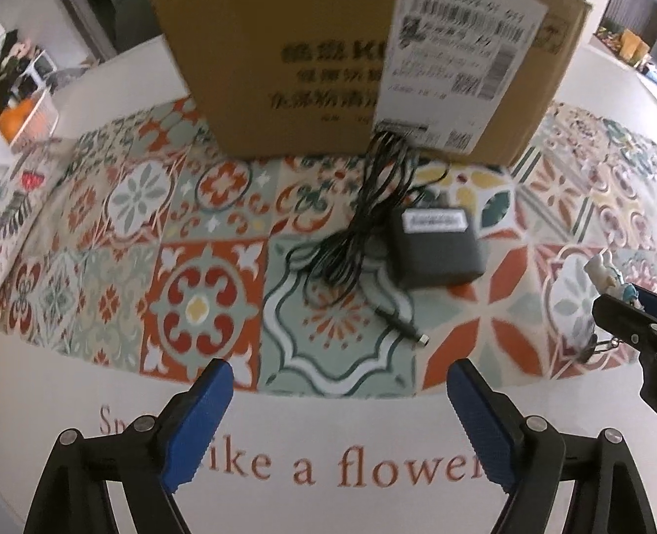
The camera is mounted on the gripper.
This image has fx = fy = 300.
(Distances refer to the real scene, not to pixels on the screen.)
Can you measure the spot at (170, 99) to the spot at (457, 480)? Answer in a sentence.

Measured in 3D, the distance from the spot at (170, 99) to the spot at (457, 480) is 45.1 cm.

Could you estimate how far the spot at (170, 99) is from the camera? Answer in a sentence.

Seen from the camera, the spot at (170, 99) lies at a depth of 28.9 cm.

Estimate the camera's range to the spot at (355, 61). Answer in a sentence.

From the viewpoint of this photo, the spot at (355, 61) is 13.7 cm away.

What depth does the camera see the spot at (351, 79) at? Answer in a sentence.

From the lens, the spot at (351, 79) is about 14.9 cm away.

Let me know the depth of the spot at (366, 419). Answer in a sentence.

Along the camera's viewing axis, the spot at (366, 419) is 15.5 cm out.

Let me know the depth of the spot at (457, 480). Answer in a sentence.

The camera depth at the spot at (457, 480) is 13.4 cm.

